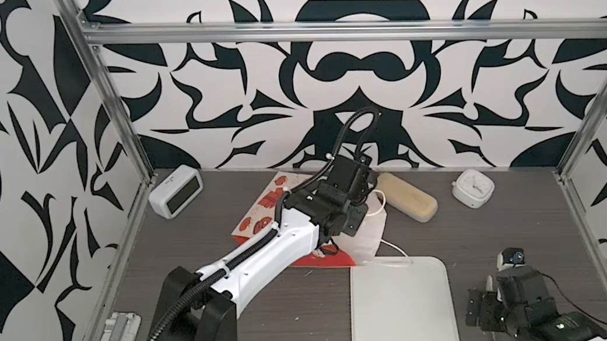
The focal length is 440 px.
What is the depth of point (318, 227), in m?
0.62
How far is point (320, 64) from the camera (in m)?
1.03
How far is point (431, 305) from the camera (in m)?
0.97
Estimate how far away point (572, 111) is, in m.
1.14
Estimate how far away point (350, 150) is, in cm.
124.2
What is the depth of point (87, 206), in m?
1.00
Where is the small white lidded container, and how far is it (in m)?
(473, 188), 1.148 m
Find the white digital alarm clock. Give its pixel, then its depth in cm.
(179, 189), 109.5 cm
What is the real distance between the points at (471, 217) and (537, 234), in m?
0.17
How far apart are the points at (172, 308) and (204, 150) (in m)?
0.79
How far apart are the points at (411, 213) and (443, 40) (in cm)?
41.0
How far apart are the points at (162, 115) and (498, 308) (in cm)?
92.0
